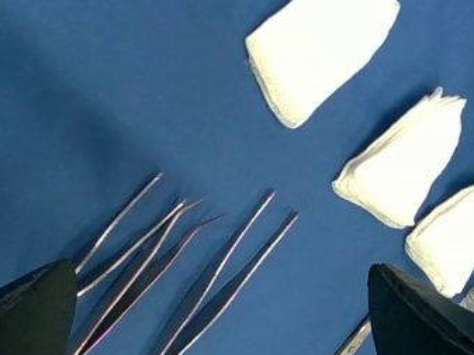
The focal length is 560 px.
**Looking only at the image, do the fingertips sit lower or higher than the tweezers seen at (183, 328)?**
Higher.

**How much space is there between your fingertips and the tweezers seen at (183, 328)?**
4.7 inches.

